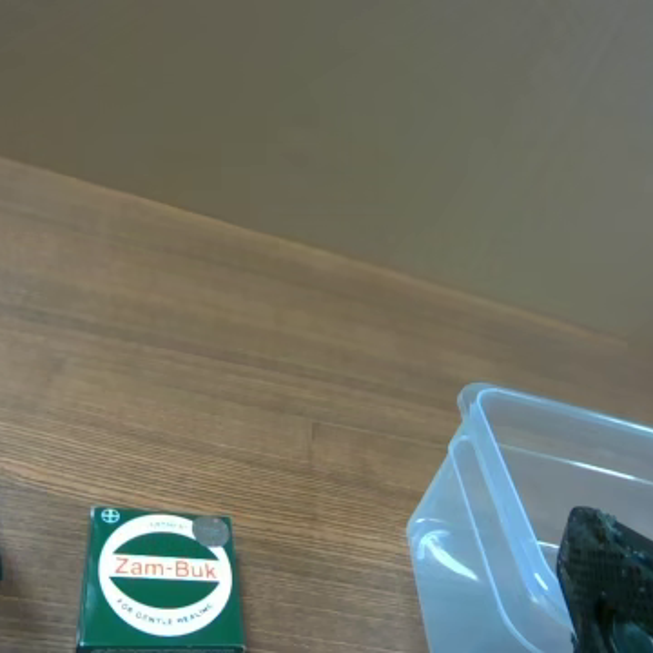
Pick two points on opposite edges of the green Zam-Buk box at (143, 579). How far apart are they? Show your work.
Real size ≈ 6.3 cm
Edge pixels: (84, 579), (238, 579)
Size in the image = 238 - 84 = 154 px
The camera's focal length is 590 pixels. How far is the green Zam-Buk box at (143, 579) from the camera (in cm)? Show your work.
Distance from the camera = focal length · real size / size in the image = 590 · 6.3 / 154 = 24.1 cm
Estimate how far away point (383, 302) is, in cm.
57.6
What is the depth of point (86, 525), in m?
0.278
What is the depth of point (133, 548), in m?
0.246
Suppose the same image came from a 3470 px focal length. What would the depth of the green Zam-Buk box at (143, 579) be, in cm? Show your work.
Distance from the camera = focal length · real size / size in the image = 3470 · 6.3 / 154 = 142.0 cm
